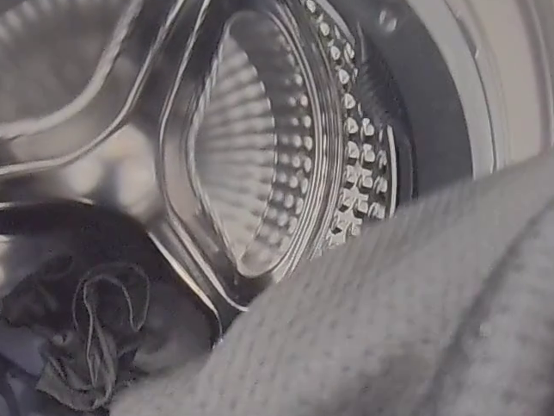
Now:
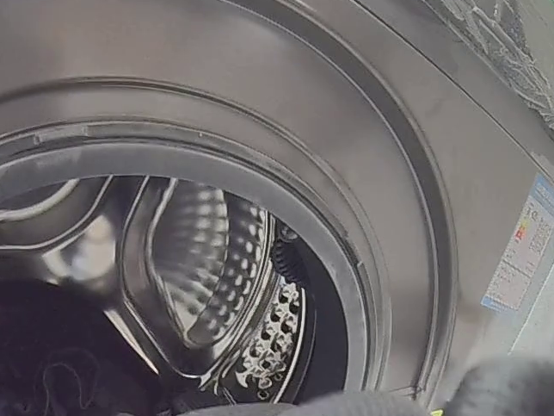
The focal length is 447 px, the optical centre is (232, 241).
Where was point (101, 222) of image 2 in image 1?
[134, 132]
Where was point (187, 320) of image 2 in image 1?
[240, 245]
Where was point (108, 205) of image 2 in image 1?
[140, 109]
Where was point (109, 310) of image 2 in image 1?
[153, 232]
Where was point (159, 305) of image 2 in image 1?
[208, 226]
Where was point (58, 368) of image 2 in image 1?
[100, 285]
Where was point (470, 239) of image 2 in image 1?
out of view
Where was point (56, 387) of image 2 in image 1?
[100, 308]
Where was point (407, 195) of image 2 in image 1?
out of view
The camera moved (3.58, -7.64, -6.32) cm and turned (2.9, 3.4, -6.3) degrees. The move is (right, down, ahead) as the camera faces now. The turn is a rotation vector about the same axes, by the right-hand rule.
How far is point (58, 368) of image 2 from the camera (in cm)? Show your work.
Match in image 1: (100, 285)
Lens distortion: too large to triangulate
Estimated depth ≈ 37.4 cm
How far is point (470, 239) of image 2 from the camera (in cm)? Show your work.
Match in image 1: out of view, so can't triangulate
Estimated depth ≈ 28.4 cm
